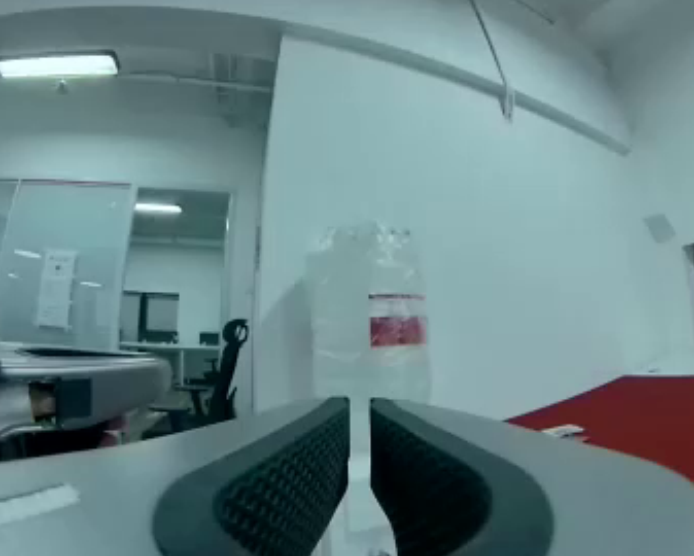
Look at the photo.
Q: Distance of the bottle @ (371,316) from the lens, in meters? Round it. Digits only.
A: 0.57
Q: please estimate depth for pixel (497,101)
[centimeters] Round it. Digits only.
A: 111
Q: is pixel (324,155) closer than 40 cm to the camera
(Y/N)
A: N
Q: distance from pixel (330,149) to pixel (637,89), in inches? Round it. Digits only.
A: 82
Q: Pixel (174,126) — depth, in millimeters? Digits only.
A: 2394
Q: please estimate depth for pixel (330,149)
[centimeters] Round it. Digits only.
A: 88
